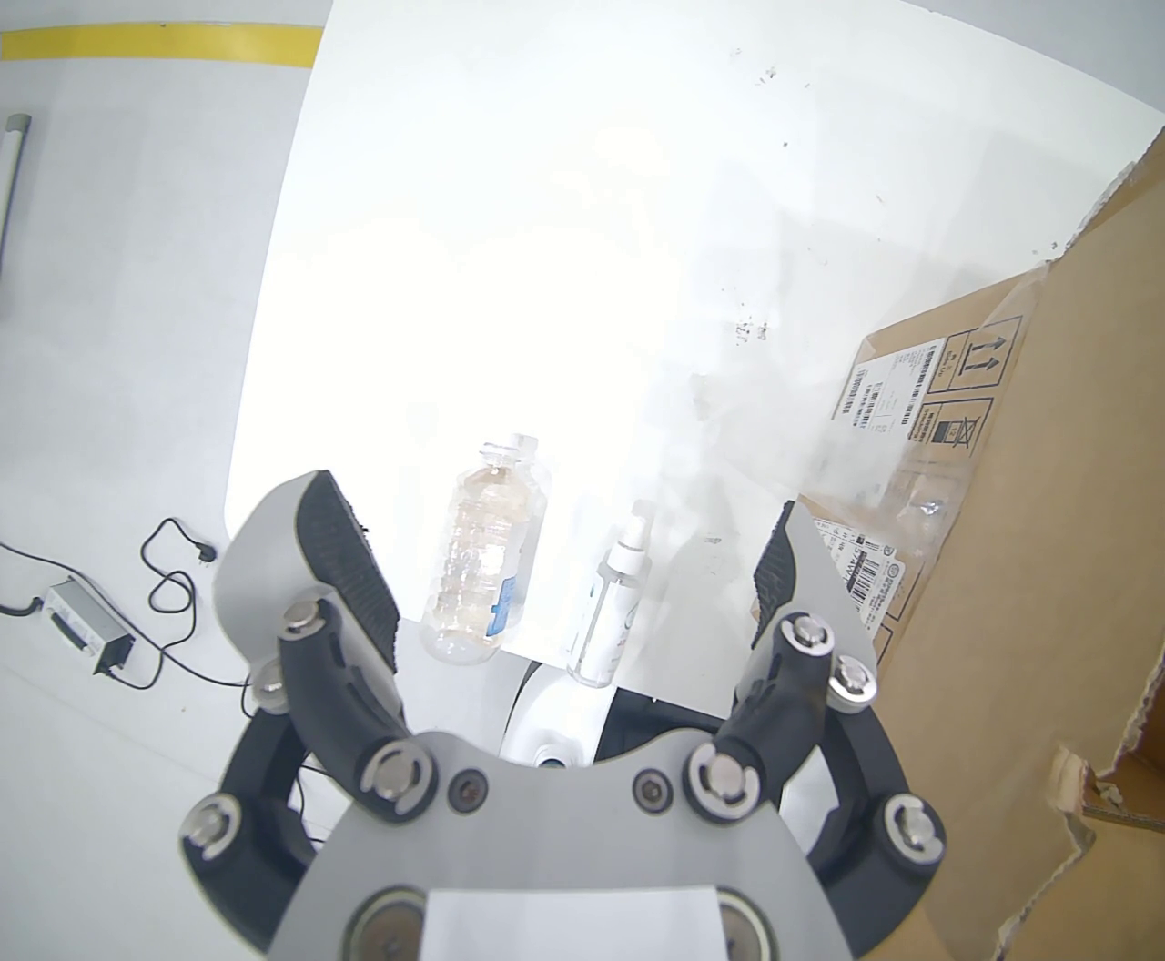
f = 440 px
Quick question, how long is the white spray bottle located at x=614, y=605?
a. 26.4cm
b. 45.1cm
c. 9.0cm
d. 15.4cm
d

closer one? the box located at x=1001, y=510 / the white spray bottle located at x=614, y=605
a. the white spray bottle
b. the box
b

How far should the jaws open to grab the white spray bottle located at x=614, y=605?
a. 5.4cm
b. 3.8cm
b

